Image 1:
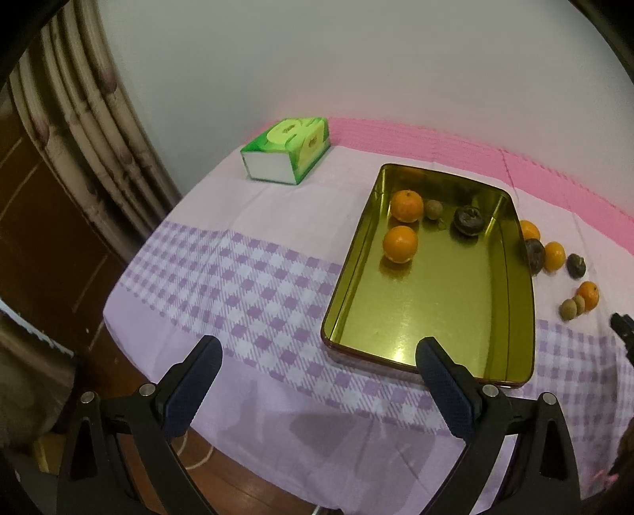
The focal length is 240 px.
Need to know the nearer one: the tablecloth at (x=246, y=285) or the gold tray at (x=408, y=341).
gold tray
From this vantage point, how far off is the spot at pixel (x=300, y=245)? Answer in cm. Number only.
29.6
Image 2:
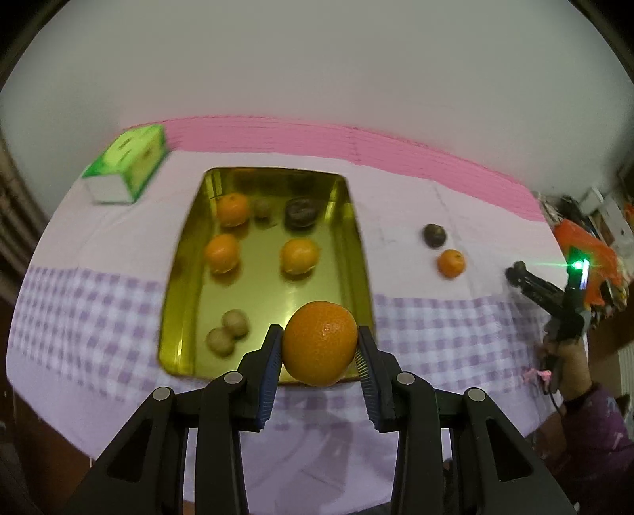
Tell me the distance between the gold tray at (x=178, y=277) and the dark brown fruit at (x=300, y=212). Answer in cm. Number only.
16.3
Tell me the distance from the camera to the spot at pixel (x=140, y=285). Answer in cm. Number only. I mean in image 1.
30.2
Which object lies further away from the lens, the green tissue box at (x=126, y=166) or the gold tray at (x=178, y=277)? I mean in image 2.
green tissue box
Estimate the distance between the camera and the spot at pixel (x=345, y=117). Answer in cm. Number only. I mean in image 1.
51.2
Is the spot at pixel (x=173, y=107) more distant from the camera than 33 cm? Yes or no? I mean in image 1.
yes
